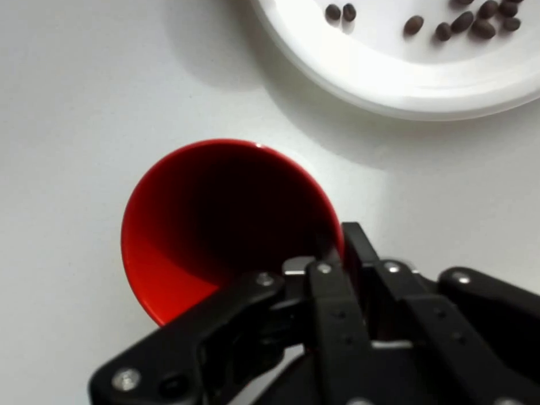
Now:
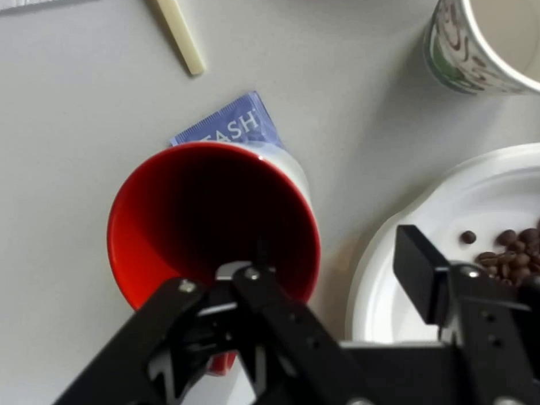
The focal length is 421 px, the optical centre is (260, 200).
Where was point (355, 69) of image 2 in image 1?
out of view
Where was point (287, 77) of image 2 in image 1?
out of view
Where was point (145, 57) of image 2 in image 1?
out of view
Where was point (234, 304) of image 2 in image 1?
on the gripper
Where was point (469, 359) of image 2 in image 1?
on the gripper
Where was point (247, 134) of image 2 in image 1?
out of view
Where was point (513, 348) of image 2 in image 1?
on the gripper
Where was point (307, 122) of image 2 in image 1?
out of view
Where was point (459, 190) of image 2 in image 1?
out of view
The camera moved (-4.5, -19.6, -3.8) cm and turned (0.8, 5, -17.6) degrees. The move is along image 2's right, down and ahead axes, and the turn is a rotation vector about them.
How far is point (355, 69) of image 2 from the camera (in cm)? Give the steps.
Same point in image 1: out of view, so can't triangulate
Estimated depth ~ 25.6 cm
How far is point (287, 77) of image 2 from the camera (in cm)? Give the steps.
Same point in image 1: out of view, so can't triangulate
Estimated depth ~ 26.1 cm
